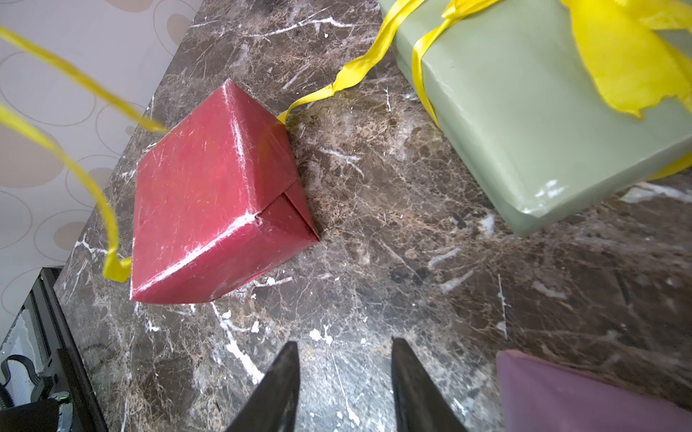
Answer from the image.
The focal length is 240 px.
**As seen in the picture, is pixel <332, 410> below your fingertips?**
Yes.

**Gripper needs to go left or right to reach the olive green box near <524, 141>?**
My answer: right.

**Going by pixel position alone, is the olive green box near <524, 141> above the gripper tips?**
Yes.

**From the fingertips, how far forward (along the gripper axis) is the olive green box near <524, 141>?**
1.9 inches forward.

